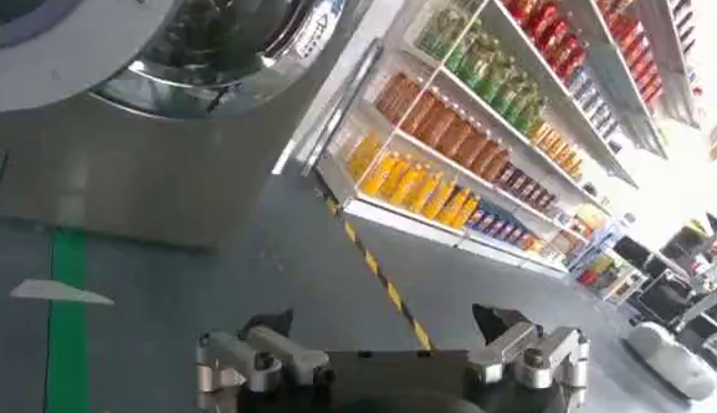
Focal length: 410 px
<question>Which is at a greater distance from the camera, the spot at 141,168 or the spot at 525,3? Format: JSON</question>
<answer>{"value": "spot at 525,3"}</answer>
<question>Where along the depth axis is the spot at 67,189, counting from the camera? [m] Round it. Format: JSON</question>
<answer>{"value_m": 0.75}</answer>
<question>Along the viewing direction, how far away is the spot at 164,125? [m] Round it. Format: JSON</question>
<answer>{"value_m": 0.76}</answer>
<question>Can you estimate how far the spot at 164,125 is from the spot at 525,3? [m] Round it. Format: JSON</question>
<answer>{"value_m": 1.39}</answer>
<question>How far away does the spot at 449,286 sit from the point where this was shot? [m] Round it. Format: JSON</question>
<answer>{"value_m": 1.89}</answer>
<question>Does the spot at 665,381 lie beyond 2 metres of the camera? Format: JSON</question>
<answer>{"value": true}</answer>
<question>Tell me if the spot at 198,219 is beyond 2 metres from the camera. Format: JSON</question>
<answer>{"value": false}</answer>
